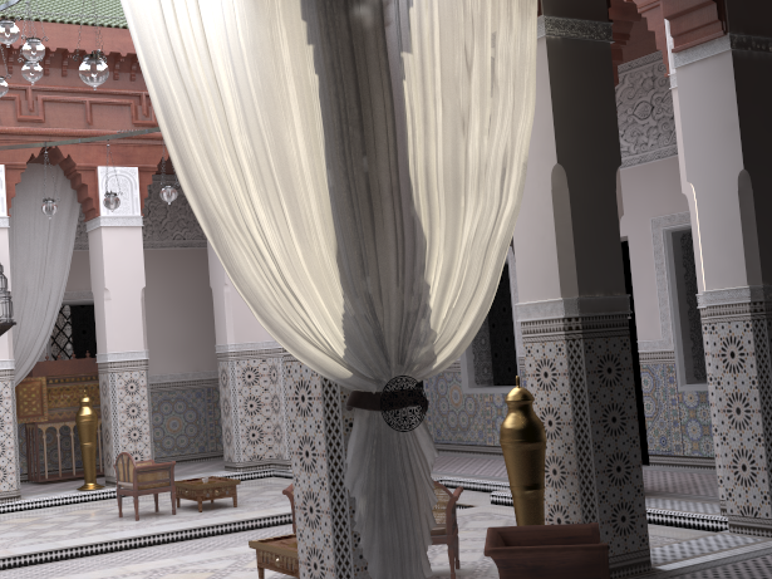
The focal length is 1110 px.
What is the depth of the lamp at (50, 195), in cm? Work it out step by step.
Endpoints: (46, 146), (46, 217)
Real size ≈ 34.1 cm
Size in the image = 217 - 146 = 71 px
Distance = focal length · real size / size in the image = 1110 · 34.1 / 71 = 533.1 cm
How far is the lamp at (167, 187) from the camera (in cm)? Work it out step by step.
Endpoints: (162, 148), (174, 199)
Real size ≈ 24.4 cm
Size in the image = √((174 - 162)² + (199 - 148)²) = 52 px
Distance = focal length · real size / size in the image = 1110 · 24.4 / 52 = 520.8 cm
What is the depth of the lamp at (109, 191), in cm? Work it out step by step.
Endpoints: (108, 141), (108, 210)
Real size ≈ 32.8 cm
Size in the image = 210 - 141 = 69 px
Distance = focal length · real size / size in the image = 1110 · 32.8 / 69 = 527.7 cm
